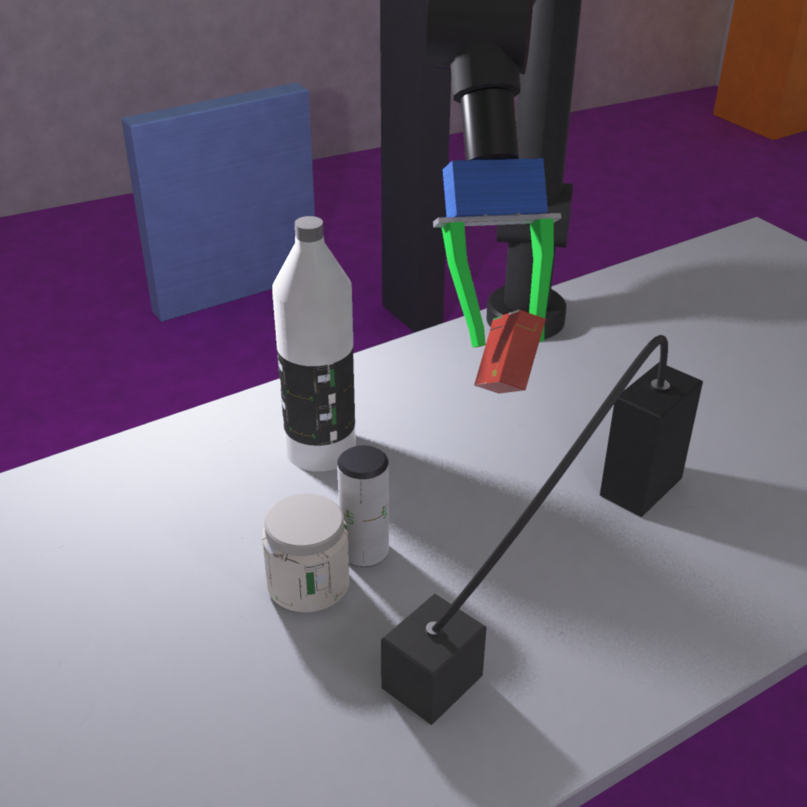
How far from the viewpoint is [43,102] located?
10.419ft

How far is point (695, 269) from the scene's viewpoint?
65.71 inches

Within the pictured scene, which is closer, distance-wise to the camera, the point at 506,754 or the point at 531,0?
the point at 506,754

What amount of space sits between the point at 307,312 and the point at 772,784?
3.783 feet

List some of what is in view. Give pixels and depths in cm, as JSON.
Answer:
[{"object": "can", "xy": [365, 503], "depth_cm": 107.0}, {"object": "box", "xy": [510, 352], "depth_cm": 98.5}]

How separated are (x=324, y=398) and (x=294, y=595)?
0.246 m

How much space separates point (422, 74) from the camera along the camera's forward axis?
234.6 cm

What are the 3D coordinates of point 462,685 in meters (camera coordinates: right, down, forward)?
(0.055, 0.267, 0.982)

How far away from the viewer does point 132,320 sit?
281.5 cm

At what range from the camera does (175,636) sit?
3.449ft

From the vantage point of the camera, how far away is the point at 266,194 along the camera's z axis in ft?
9.125

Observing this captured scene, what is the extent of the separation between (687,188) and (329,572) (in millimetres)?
2822

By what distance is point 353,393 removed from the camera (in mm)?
1232

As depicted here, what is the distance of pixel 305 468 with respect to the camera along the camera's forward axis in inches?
49.63

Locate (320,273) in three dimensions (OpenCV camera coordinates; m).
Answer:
(-0.089, -0.140, 1.118)

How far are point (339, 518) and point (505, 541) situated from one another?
0.239 metres

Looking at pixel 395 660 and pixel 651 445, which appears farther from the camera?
pixel 651 445

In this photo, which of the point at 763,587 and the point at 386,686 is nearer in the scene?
the point at 386,686
